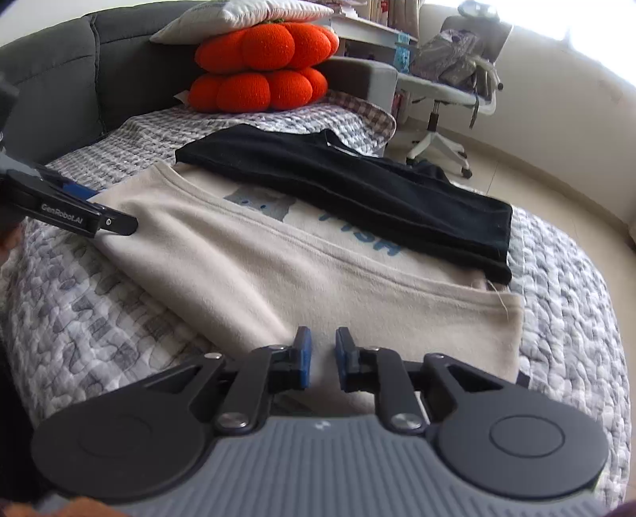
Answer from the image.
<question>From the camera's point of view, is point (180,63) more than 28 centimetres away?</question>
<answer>Yes</answer>
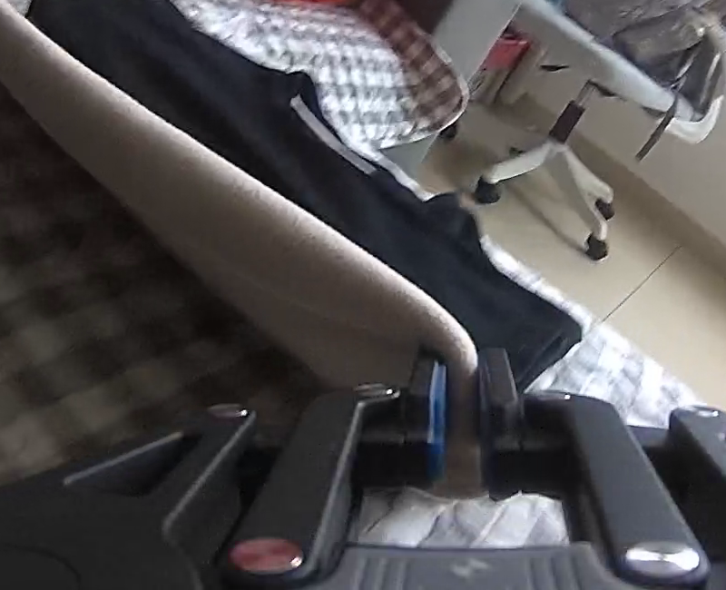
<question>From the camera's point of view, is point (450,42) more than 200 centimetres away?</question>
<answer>No</answer>
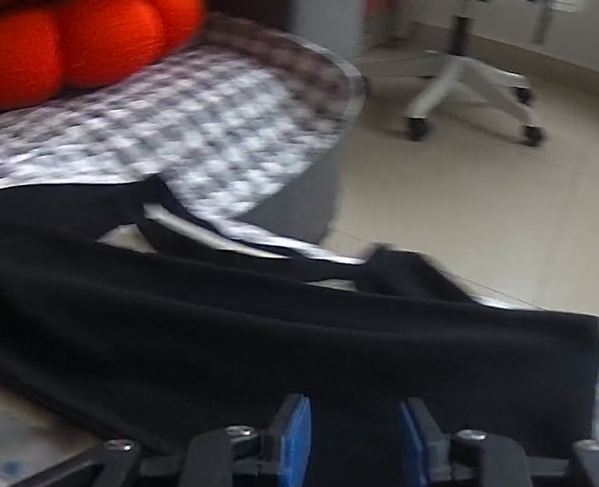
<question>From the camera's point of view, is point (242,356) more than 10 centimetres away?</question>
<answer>Yes</answer>
